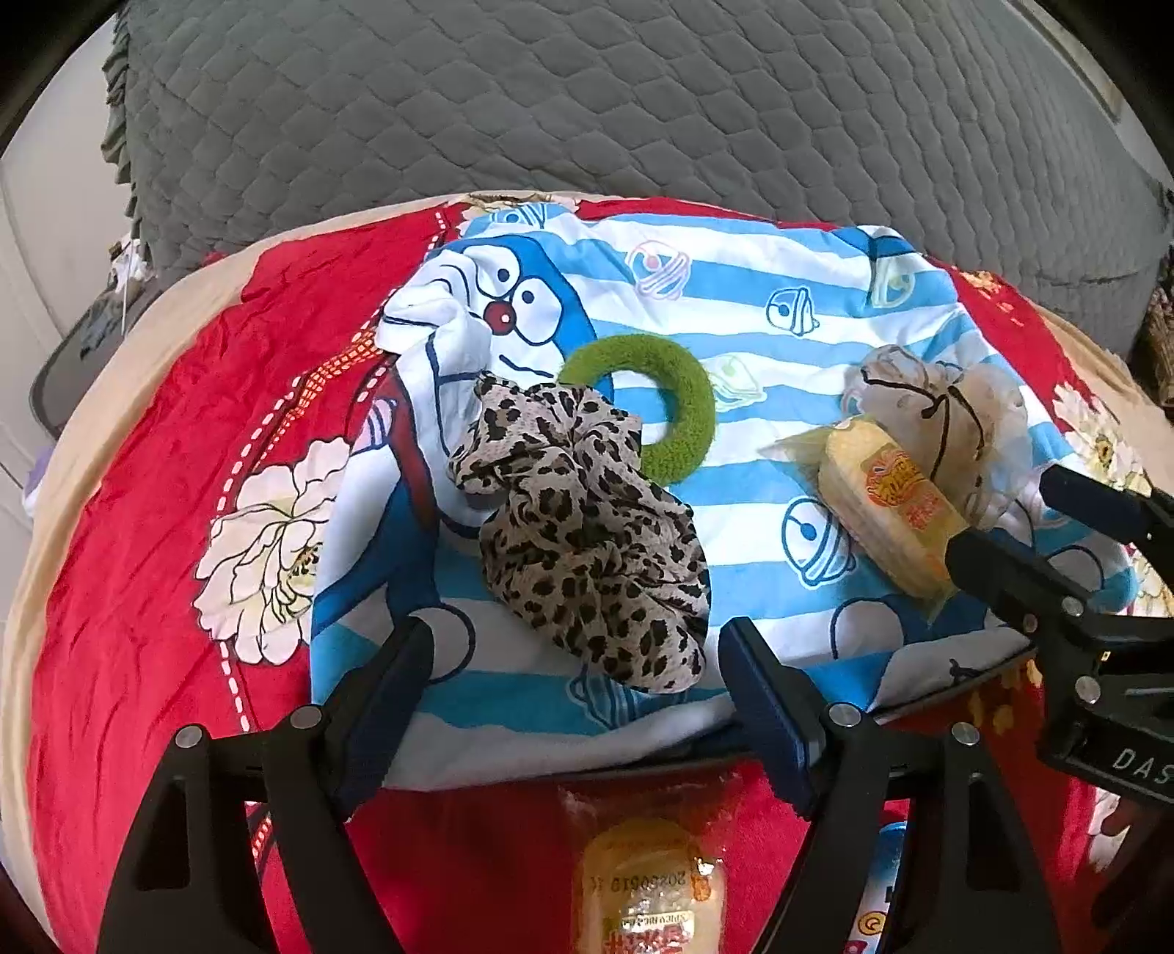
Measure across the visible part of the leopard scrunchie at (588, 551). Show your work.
Actual span ≈ 6.3 cm
Edges: (483, 566), (677, 499)
Apparent span = sqrt((677 - 483)^2 + (566 - 499)^2) = 205 px
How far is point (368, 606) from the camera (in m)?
0.115
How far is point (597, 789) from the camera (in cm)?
11.5
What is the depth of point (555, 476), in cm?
12.4
